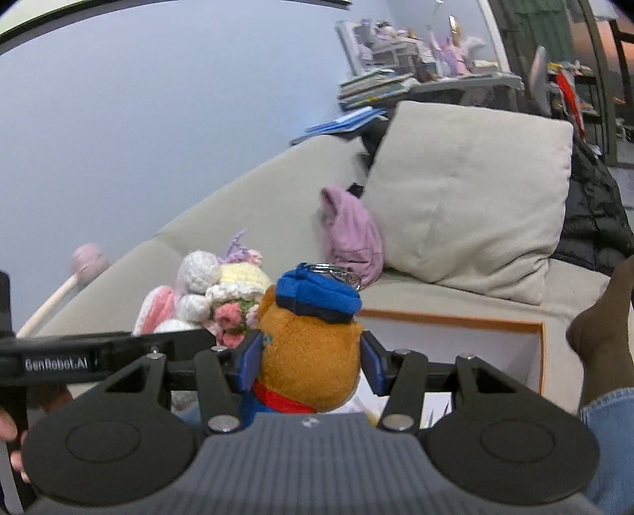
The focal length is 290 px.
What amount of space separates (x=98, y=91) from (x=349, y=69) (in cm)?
112.1

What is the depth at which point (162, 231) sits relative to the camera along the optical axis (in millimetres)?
522

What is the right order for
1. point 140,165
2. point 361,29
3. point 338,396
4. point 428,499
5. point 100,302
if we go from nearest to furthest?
1. point 428,499
2. point 338,396
3. point 100,302
4. point 140,165
5. point 361,29

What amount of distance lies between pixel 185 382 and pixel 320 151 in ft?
2.506

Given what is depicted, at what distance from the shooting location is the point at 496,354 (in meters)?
0.296

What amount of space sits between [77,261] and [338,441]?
1.930 feet

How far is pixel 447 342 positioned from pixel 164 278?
0.439 m

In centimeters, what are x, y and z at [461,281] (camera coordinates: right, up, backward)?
(26.2, -2.8, -47.4)

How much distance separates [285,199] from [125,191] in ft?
1.214

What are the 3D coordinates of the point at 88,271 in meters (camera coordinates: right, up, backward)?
(-0.416, -0.010, -0.436)

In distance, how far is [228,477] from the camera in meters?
0.040

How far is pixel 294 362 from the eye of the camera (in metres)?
0.116

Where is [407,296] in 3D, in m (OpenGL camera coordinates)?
(0.173, -0.055, -0.521)

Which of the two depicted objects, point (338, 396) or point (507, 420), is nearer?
point (507, 420)

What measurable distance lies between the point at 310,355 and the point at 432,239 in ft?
1.489

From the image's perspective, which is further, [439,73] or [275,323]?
[439,73]

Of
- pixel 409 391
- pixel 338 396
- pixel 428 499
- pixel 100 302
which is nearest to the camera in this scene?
pixel 428 499

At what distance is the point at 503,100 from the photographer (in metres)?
0.818

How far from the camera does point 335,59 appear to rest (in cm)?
109.7

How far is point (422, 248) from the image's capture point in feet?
1.697

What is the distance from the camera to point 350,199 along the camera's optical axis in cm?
59.7

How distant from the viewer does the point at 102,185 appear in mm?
513

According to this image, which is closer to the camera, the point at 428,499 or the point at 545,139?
the point at 428,499
